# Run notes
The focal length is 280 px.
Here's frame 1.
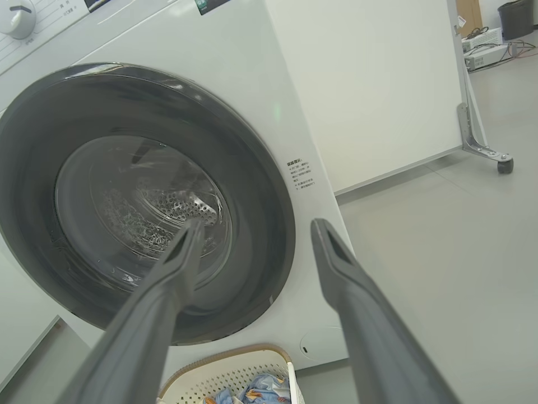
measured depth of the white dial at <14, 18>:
30cm.
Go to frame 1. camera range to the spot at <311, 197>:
41cm.
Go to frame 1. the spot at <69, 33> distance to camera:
32cm.
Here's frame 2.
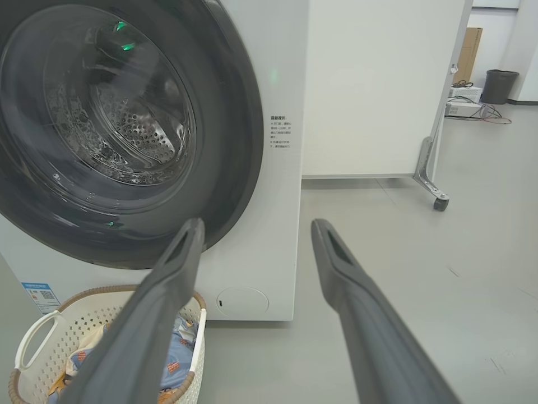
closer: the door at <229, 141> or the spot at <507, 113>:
The door at <229, 141>.
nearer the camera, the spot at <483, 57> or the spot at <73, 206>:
The spot at <73, 206>.
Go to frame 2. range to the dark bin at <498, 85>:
262cm.
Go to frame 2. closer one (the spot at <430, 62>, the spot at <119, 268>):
The spot at <119, 268>.
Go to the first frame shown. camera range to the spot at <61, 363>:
92cm.
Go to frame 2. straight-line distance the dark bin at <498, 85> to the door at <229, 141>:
327cm.
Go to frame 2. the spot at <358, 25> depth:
86cm.
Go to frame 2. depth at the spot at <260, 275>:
51cm.
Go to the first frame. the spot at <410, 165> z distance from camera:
108cm.
